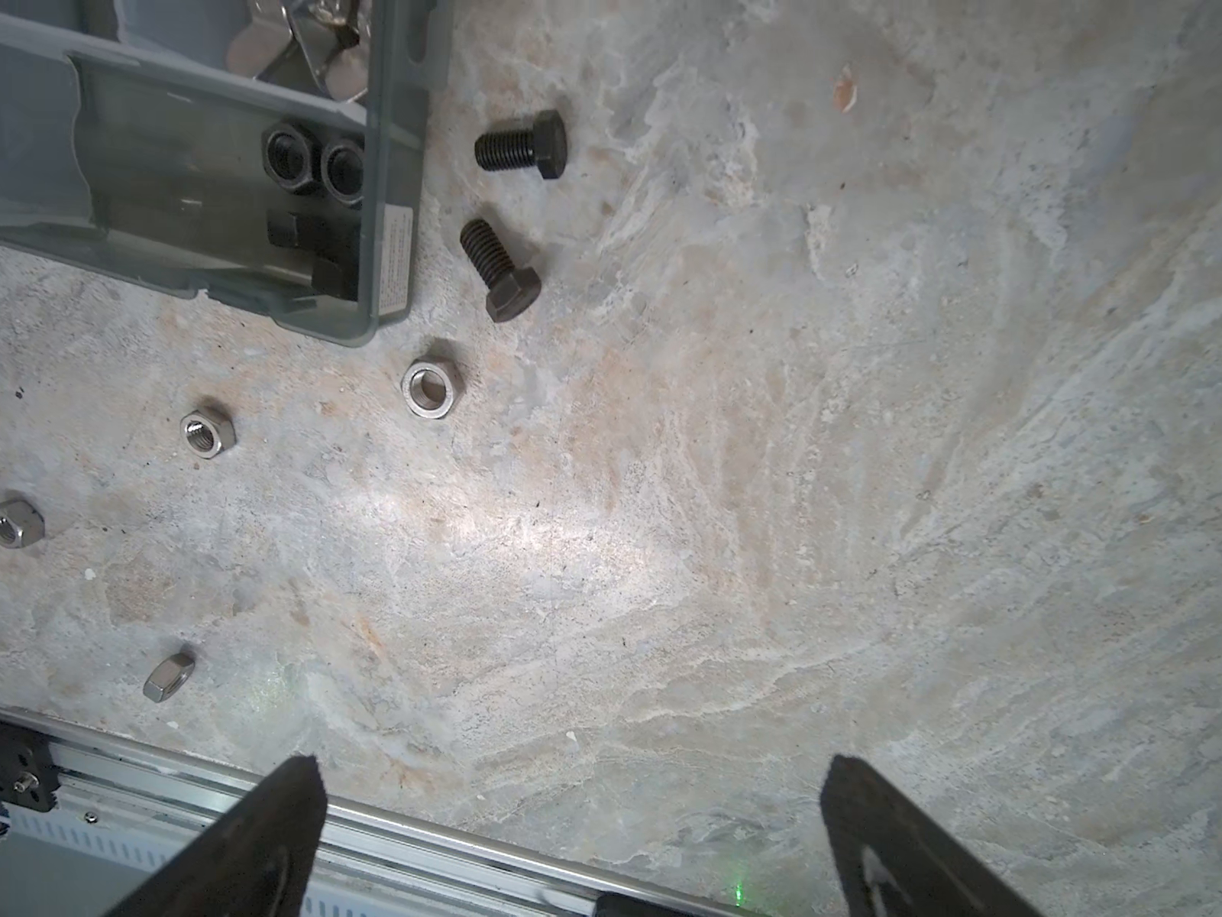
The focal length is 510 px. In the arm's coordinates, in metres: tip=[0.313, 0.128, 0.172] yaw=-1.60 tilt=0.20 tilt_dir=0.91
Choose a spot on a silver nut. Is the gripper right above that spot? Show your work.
Silver nut: pixel (11, 520)
Spot straight below the gripper: (618, 486)
Error right in the picture: about -0.339 m
Error up in the picture: about -0.032 m
Picture right, in the arm's axes = (cos(yaw), sin(yaw)) = (cos(-1.60), sin(-1.60)) = (-0.029, -1.000)
Picture up, in the arm's axes = (-sin(yaw), cos(yaw)) = (1.000, -0.029)
Move = error right * picture right + error up * picture up = -0.339 * (-0.029, -1.000) + (-0.032) * (1.000, -0.029) = (-0.022, 0.340) m
Goal = tip + move = (0.313, 0.128) + (-0.022, 0.340) = (0.291, 0.468) m
Length of the move = sqrt((-0.022)^2 + 0.340^2) = 0.341 m
Lined up (within 0.02 m)? 0.341 >= 0.02, so no
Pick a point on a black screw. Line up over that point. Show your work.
Black screw: pixel (536, 147)
Spot straight below the gripper: (618, 486)
Error right in the picture: about -0.032 m
Error up in the picture: about 0.125 m
Picture right, in the arm's axes = (cos(yaw), sin(yaw)) = (cos(-1.60), sin(-1.60)) = (-0.029, -1.000)
Picture up, in the arm's axes = (-sin(yaw), cos(yaw)) = (1.000, -0.029)
Move = error right * picture right + error up * picture up = -0.032 * (-0.029, -1.000) + 0.125 * (1.000, -0.029) = (0.126, 0.028) m
Goal = tip + move = (0.313, 0.128) + (0.126, 0.028) = (0.439, 0.156) m
Length of the move = sqrt(0.126^2 + 0.028^2) = 0.129 m
Already lined up (within 0.02 m)? 0.129 >= 0.02, so no
